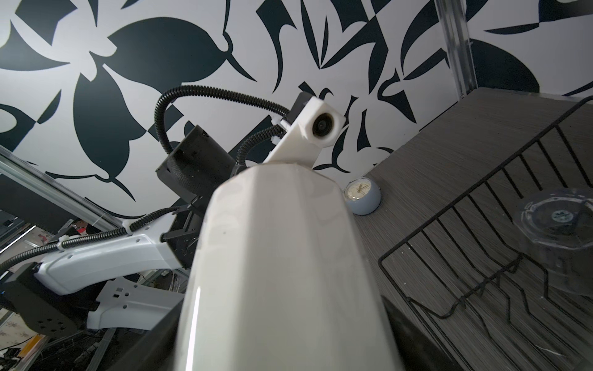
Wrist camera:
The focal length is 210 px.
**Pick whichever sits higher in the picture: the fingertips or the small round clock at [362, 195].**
The small round clock at [362, 195]

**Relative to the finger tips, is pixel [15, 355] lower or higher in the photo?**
Lower

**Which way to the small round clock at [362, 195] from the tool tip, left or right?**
Right

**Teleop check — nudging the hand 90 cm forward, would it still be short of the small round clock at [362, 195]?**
No

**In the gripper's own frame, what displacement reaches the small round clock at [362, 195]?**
19.3 cm right; 15.0 cm down; 36.5 cm forward

